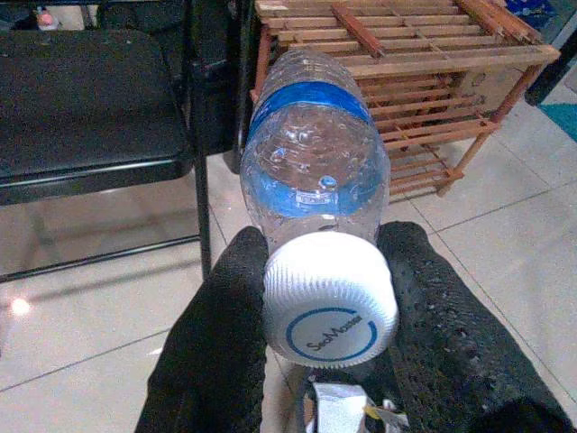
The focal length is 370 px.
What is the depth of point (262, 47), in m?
0.687
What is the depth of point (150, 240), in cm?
83.8
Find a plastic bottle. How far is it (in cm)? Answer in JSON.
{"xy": [315, 167], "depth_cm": 9.5}
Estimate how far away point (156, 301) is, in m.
0.764
